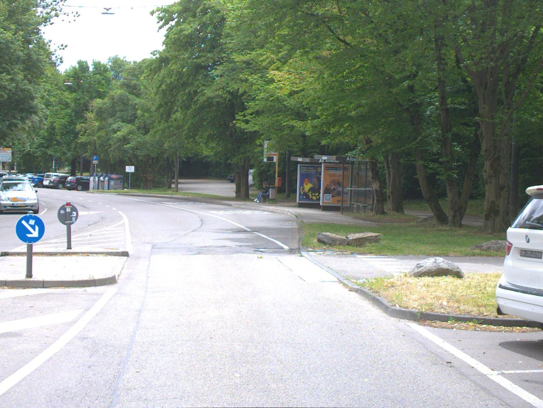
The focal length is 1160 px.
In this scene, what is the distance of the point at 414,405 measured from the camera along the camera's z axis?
817 cm

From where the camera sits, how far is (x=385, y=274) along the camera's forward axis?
18.5m

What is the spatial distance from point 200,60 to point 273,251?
4676cm

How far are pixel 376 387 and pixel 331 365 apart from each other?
1077 millimetres

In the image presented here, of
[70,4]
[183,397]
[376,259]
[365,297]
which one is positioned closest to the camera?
[183,397]

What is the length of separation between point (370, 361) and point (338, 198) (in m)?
41.9

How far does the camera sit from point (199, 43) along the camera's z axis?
7616 centimetres

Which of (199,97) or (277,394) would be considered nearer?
(277,394)

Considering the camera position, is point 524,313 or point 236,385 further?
point 524,313

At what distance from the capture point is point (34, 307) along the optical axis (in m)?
13.7

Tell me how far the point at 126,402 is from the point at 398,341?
12.9ft

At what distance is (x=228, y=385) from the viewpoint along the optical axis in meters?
8.88

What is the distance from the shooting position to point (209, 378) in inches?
356

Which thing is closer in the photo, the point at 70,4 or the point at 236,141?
the point at 70,4

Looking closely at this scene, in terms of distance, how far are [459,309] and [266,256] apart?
10187 mm

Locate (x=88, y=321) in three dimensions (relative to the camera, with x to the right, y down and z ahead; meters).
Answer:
(-1.95, 1.24, 12.38)

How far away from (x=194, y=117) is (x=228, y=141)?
14.0 ft

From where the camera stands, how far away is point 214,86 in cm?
6952

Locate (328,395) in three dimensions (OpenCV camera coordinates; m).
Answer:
(0.41, 1.38, 8.46)

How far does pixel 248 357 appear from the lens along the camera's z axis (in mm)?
10161

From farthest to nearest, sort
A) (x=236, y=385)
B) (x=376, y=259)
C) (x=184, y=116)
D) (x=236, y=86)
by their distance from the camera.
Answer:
(x=184, y=116)
(x=236, y=86)
(x=376, y=259)
(x=236, y=385)

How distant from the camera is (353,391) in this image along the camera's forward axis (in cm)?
866

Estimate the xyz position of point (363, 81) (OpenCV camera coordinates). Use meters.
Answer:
(2.81, -3.73, 35.68)
